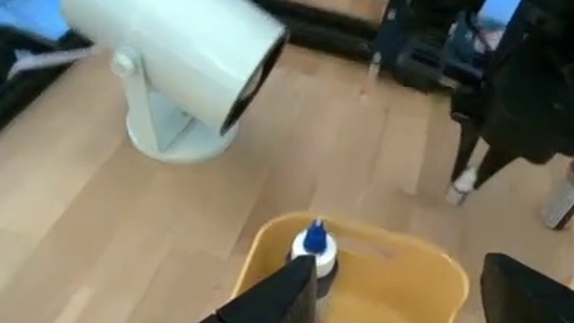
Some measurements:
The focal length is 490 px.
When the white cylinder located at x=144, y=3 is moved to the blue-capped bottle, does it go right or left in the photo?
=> right
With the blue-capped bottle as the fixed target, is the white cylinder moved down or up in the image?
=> down
